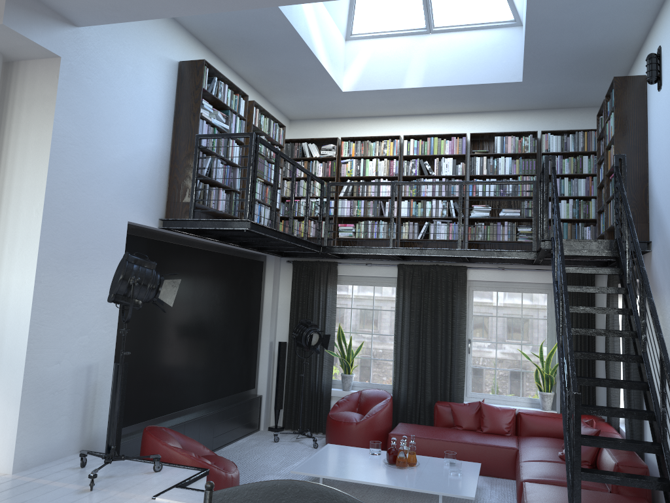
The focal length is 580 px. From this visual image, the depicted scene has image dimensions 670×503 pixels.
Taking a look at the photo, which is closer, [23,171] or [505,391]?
[23,171]

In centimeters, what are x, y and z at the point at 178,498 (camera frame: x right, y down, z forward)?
(-99, 170, 366)

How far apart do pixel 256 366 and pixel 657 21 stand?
6206mm

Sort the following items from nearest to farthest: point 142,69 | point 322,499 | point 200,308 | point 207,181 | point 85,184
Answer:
point 322,499 < point 85,184 < point 142,69 < point 207,181 < point 200,308

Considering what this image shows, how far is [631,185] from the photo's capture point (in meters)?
5.51

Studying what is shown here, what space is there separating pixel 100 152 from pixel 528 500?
4445mm

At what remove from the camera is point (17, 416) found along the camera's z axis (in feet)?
13.2

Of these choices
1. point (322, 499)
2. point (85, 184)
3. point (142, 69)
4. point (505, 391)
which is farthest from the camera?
point (505, 391)

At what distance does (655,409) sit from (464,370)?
12.4 ft

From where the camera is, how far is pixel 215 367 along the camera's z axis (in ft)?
22.8

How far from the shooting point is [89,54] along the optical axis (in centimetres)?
464

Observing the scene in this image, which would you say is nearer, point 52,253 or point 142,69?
point 52,253

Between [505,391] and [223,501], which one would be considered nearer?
[223,501]

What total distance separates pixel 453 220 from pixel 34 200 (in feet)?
17.2

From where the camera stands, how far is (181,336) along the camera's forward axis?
6221 mm

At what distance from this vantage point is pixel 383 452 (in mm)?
6253

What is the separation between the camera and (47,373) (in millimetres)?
4268

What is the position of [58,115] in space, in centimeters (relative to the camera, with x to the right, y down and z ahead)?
(-207, -84, 434)

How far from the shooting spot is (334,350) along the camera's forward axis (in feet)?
27.3

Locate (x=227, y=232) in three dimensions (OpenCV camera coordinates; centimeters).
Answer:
(-113, 5, 608)

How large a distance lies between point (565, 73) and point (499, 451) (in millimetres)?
4296

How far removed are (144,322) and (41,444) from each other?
1.55 metres

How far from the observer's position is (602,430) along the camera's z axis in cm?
618
